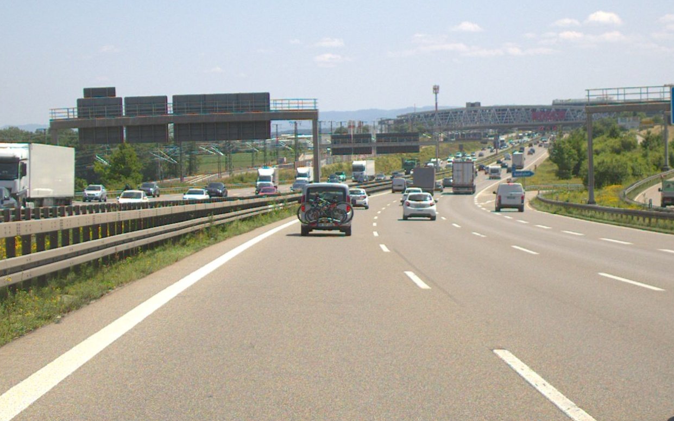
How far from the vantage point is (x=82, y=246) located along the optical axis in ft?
97.4

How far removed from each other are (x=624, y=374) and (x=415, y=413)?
3.63 metres

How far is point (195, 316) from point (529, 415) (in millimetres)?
10617

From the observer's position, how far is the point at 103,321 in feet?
71.5

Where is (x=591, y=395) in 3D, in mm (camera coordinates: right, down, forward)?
(1960, 1416, 14378)

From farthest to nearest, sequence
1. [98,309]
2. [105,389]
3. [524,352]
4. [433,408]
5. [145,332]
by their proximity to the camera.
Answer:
[98,309] → [145,332] → [524,352] → [105,389] → [433,408]

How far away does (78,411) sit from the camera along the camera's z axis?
12.9 meters

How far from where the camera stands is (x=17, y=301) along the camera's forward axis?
23384 millimetres

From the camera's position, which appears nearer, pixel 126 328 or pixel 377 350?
pixel 377 350

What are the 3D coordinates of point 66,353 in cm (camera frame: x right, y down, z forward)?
(-253, 134, 1739)

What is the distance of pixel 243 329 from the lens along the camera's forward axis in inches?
825

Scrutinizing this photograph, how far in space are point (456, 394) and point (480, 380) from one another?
106 cm

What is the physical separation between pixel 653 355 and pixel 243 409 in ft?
20.6

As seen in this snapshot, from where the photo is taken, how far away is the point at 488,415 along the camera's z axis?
12.9m

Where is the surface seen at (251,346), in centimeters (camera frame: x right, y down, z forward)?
(-85, 135, 1855)

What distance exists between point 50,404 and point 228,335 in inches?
269

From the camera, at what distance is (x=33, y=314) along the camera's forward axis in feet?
67.1

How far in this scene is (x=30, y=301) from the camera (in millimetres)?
23034

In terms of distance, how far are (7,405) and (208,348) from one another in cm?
528

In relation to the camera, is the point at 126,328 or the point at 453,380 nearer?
the point at 453,380

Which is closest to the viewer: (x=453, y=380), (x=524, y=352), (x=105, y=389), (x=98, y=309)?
(x=105, y=389)

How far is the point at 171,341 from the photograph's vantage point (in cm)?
1907

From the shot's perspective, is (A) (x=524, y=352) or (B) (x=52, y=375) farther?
(A) (x=524, y=352)
